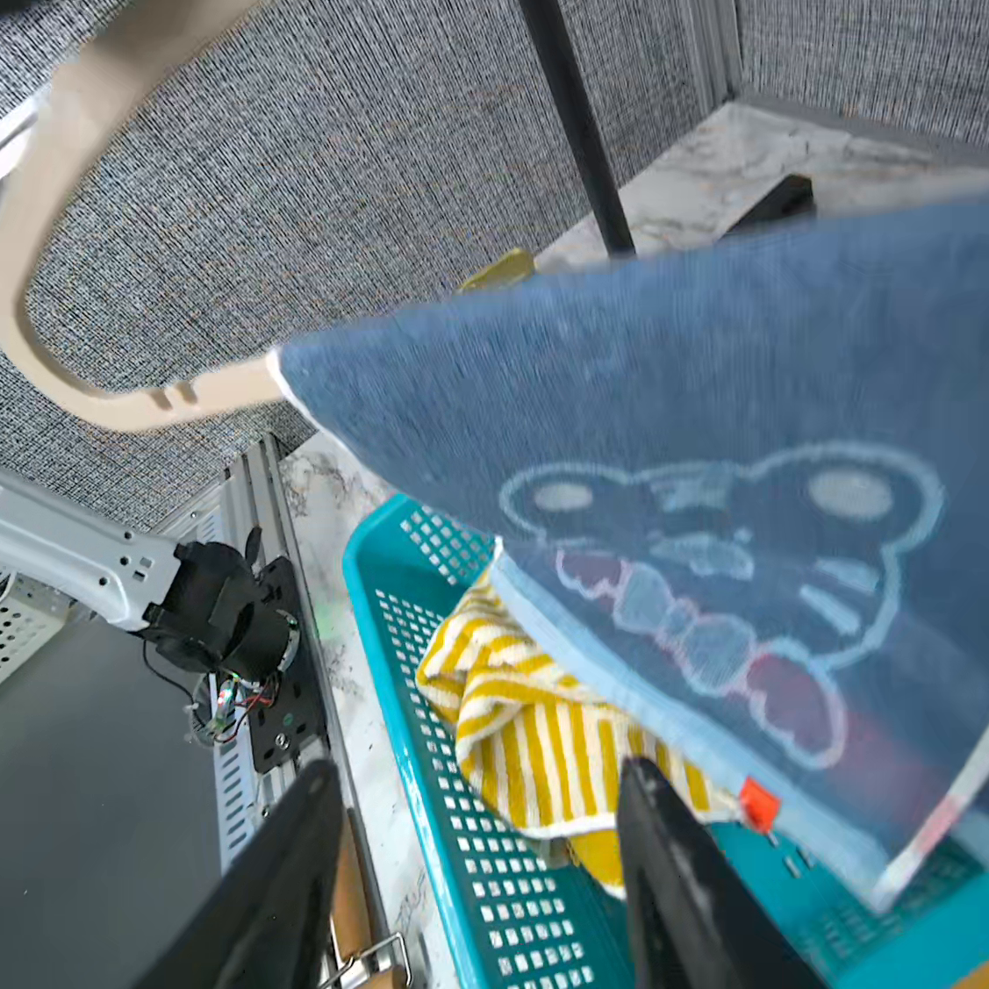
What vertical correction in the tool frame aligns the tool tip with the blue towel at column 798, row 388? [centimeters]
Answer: Up: 3.9cm.
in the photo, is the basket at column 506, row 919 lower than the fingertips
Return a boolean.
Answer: True.
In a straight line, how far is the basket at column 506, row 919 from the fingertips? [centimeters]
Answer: 26.4cm.
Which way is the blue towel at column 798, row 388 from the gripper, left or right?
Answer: Right.
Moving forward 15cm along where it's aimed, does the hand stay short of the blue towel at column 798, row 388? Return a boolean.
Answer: False
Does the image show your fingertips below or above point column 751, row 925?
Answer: Above.
